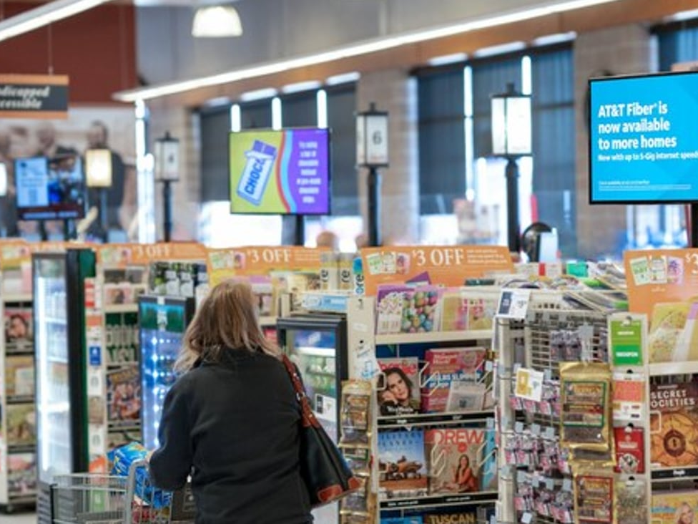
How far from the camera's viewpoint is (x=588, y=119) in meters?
6.59

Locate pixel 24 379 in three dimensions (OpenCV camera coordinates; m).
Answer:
(-2.29, 0.83, 11.21)

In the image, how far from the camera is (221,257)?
8.96m

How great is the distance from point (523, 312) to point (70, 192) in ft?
42.8

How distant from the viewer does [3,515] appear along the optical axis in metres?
11.3

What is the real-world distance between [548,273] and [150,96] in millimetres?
16167

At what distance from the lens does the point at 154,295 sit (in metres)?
9.17

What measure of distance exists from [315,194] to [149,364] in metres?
3.06

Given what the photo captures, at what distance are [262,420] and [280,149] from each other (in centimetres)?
705

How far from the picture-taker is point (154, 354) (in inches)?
359

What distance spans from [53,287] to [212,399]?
18.2ft

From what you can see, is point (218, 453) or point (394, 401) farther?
point (394, 401)

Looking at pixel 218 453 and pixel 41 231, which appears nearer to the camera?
pixel 218 453

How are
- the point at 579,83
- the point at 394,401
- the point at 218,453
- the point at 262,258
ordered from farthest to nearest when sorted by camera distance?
the point at 579,83, the point at 262,258, the point at 394,401, the point at 218,453

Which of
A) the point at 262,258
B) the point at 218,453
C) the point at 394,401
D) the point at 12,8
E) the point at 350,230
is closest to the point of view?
the point at 218,453

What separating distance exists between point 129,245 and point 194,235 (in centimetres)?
1185

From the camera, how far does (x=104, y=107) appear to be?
87.1 ft

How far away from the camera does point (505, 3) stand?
615 inches

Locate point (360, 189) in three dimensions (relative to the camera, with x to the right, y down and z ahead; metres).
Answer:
(0.16, -0.95, 20.81)

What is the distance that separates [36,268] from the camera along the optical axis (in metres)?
10.6

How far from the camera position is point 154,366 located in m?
9.09

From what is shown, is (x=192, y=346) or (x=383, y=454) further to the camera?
(x=383, y=454)

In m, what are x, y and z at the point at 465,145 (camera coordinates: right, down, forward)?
(1.41, -1.40, 19.04)
